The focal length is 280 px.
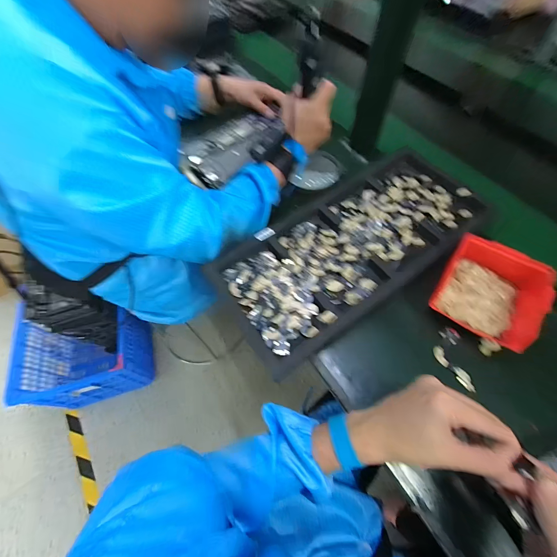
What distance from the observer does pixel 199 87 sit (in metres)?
0.651

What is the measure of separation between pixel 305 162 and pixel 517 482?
51.1 cm

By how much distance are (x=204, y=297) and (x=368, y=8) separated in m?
0.617

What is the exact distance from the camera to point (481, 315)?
408 millimetres

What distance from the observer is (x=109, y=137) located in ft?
1.097

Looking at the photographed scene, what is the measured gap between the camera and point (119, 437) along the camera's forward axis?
1.005m

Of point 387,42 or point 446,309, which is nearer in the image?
point 446,309

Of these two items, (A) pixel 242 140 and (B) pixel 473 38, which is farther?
(B) pixel 473 38

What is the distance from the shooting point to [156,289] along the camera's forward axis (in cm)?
60.7

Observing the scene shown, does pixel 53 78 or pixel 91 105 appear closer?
pixel 53 78

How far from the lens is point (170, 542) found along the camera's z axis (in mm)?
198

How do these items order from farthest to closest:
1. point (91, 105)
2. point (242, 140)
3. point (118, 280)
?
point (242, 140) > point (118, 280) > point (91, 105)

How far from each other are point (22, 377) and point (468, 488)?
120.0 cm

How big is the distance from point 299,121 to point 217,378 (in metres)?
0.928

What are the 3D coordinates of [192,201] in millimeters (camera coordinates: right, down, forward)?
(-128, -114, 411)

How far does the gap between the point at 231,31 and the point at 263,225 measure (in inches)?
30.77

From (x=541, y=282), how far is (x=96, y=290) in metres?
0.754

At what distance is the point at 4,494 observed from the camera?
3.101 feet

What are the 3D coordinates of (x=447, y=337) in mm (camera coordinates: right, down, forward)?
(253, 89, 416)

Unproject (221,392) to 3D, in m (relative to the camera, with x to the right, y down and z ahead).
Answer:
(-0.217, 0.434, 1.060)

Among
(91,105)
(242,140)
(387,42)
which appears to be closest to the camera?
(91,105)

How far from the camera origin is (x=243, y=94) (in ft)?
2.116

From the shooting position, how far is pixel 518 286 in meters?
0.413
